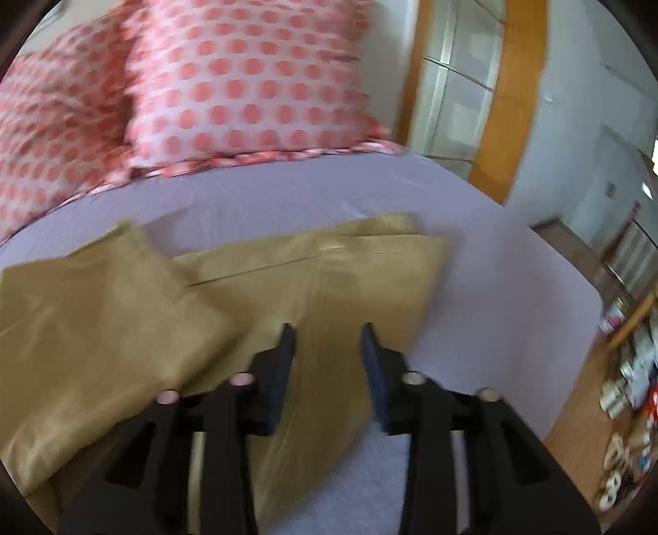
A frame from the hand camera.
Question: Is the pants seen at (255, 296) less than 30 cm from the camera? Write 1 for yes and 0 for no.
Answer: 1

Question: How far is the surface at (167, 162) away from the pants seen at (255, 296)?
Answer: 25.5 cm

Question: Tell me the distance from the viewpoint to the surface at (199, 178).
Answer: 28.0 cm

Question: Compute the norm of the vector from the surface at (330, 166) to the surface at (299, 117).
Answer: 8.8 cm

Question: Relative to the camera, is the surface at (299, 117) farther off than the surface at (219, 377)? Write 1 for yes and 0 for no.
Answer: 1

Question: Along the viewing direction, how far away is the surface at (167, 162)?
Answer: 26.5 cm

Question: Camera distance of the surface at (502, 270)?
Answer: 23.2 cm

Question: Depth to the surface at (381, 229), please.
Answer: 23.1 cm

